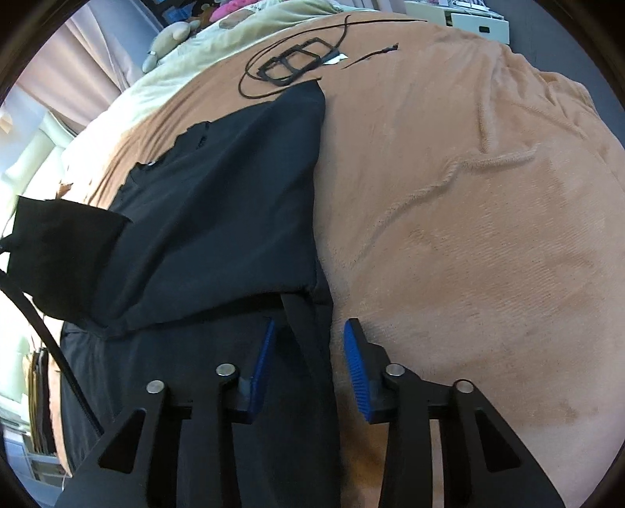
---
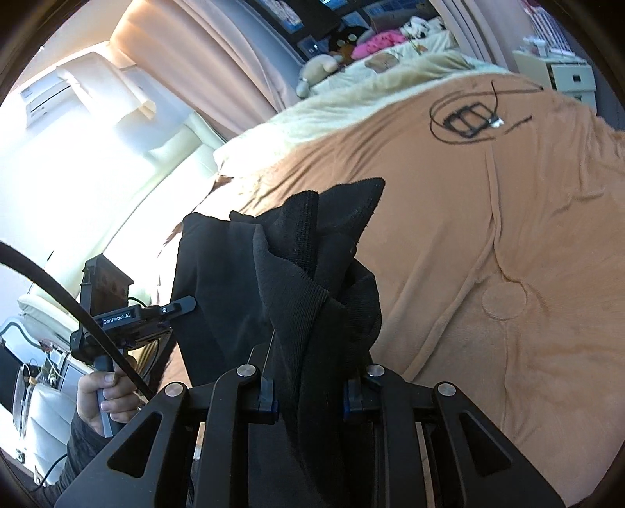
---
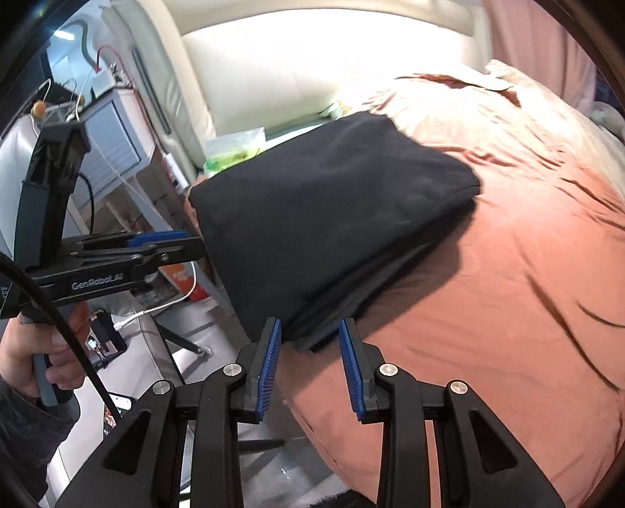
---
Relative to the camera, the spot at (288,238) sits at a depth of 0.213 metres.
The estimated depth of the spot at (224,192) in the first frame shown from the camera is 0.193 metres.
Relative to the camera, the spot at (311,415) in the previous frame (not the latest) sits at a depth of 0.074 metres.
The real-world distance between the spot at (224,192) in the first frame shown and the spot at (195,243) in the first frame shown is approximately 0.049 metres.
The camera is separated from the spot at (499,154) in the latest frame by 0.359 metres.
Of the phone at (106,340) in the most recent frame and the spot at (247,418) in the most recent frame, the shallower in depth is the spot at (247,418) in the most recent frame.
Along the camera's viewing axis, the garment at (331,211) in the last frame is 0.222 metres out.
